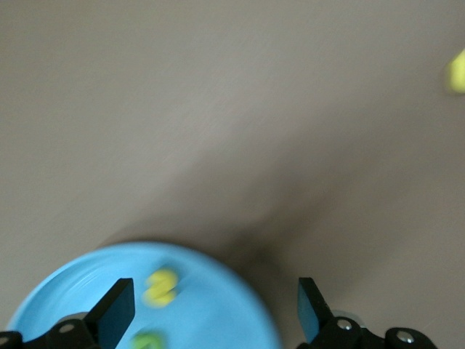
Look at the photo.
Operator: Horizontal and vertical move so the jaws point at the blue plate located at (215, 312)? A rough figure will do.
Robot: 0 inches to the left / 2 inches down.
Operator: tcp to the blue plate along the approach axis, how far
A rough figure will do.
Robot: Around 2 inches.
